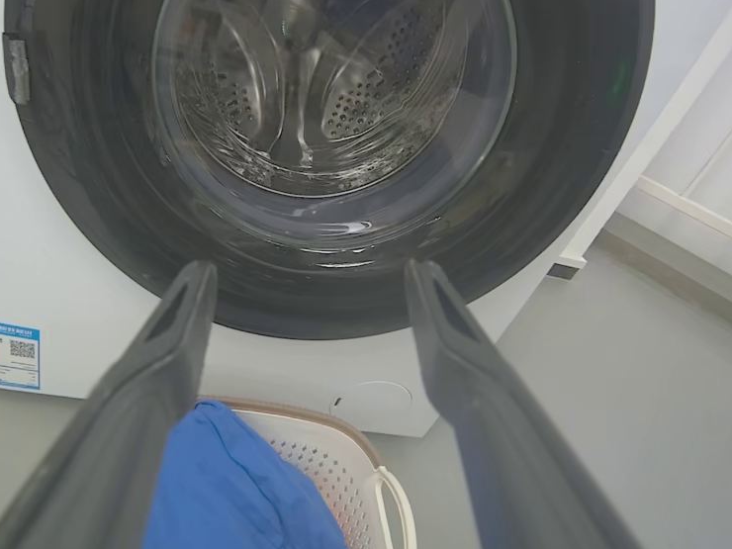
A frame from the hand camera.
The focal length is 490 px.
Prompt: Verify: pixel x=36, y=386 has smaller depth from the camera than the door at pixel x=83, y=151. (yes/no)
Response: No

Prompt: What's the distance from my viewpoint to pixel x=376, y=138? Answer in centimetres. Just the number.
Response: 48.2

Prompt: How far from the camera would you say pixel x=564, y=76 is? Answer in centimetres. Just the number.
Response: 39.6

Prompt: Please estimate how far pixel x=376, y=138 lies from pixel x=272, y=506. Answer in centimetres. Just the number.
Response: 38.9

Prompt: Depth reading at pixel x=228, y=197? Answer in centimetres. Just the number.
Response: 46.6

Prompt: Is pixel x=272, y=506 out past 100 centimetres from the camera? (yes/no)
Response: No

